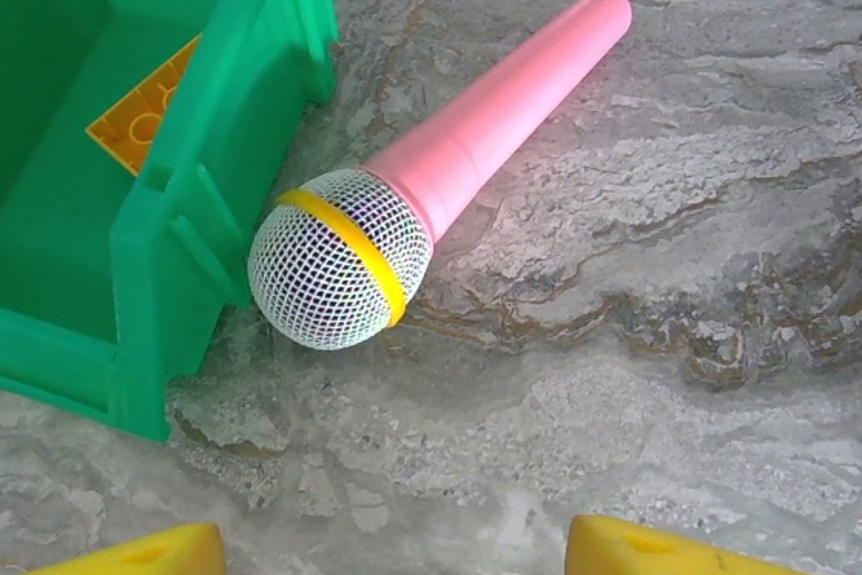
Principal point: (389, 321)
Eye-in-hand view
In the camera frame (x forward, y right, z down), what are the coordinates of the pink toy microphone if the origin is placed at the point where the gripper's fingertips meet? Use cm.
(7.1, -1.4, -5.4)
